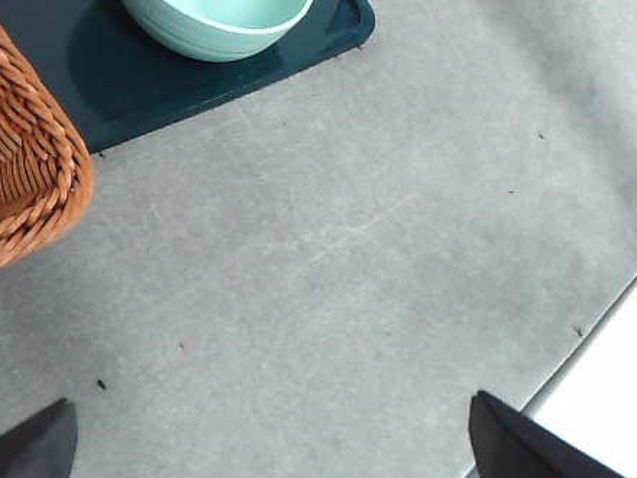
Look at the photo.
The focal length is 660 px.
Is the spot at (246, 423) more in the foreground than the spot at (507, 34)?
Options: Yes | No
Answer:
Yes
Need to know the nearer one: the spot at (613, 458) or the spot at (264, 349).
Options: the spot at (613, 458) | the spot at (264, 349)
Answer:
the spot at (264, 349)
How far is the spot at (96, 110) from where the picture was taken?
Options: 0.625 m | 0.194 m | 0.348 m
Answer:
0.348 m
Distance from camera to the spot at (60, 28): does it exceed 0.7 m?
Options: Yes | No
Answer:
No
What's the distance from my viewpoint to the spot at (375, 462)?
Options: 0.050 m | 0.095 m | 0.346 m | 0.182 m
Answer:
0.346 m
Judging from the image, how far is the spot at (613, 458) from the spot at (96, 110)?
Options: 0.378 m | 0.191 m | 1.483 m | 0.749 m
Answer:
0.378 m
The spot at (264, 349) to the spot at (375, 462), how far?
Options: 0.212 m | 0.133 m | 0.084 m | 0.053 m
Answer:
0.084 m
